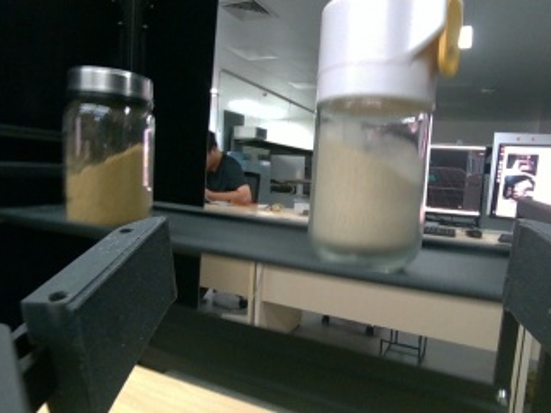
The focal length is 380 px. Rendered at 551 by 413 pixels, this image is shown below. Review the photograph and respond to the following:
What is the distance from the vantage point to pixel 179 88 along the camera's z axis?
1.432 meters

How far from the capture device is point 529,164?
61.09 inches

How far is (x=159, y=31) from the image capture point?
1414 mm

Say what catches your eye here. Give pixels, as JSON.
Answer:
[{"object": "white-capped jar", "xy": [372, 129]}]

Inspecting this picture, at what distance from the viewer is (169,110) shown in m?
1.426

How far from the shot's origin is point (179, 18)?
56.14 inches

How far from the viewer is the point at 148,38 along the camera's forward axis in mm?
1408
